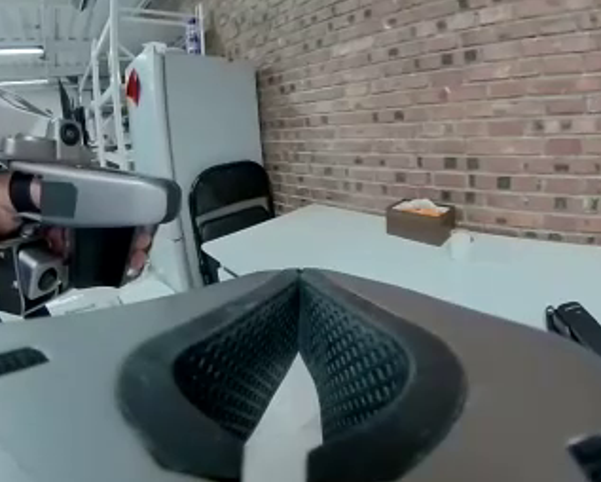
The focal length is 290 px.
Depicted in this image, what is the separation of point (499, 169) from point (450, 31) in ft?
1.596

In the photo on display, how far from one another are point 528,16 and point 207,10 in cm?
194.9

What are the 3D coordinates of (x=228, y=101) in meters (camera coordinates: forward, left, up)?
(1.232, 0.357, 0.648)

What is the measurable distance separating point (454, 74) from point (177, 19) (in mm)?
1909

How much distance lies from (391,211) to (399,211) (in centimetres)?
3.0

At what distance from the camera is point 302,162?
4.544 feet

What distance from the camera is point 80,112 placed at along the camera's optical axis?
91.50 inches

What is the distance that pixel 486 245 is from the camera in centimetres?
82.0

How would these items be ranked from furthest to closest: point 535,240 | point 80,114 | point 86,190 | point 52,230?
point 80,114
point 535,240
point 52,230
point 86,190

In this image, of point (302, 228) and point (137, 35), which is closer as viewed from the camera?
point (302, 228)

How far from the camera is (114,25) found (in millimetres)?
1125

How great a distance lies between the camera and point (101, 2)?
188.5 centimetres

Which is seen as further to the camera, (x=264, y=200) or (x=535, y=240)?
(x=264, y=200)

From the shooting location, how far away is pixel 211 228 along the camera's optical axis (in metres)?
1.295

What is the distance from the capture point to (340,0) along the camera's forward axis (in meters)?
0.877

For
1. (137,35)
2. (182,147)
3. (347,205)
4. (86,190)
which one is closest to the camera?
(86,190)

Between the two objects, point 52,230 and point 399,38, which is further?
point 399,38

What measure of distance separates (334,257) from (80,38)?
16.609 ft

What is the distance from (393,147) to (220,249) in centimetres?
74.0

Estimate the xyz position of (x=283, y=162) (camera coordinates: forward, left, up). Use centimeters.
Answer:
(148.5, 9.3, 41.2)

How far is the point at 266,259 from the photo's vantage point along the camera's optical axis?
0.937m

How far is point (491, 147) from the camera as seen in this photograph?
0.776 m

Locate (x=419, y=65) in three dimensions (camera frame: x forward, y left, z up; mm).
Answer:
(807, -425, 578)
